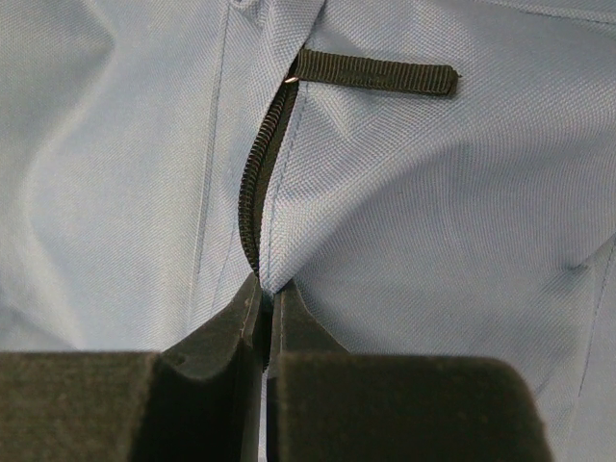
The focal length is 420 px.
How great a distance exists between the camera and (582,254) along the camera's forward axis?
0.18 m

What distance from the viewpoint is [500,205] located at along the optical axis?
164mm

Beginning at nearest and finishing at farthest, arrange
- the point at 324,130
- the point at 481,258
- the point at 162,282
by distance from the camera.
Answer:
the point at 324,130 → the point at 481,258 → the point at 162,282

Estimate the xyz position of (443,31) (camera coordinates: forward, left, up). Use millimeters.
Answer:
(154, -49, 73)

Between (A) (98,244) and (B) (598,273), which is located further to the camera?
(A) (98,244)

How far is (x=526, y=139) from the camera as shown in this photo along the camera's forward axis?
152 mm

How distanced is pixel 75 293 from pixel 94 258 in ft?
0.08

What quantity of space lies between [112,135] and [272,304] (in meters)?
0.13

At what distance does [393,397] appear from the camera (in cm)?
3.1

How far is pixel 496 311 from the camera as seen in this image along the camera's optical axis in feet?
0.59

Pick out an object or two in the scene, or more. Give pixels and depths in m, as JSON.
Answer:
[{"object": "zipper", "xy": [260, 184], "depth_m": 0.151}]

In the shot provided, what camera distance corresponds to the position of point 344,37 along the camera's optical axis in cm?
15.4

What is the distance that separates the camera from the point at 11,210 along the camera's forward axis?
0.21 m

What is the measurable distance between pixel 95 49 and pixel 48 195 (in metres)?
0.08

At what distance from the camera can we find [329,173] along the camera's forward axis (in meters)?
0.14

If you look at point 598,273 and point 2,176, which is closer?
point 598,273

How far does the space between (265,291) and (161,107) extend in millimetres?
109

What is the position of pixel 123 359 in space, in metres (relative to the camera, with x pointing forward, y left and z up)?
(0.033, 0.015, -0.010)
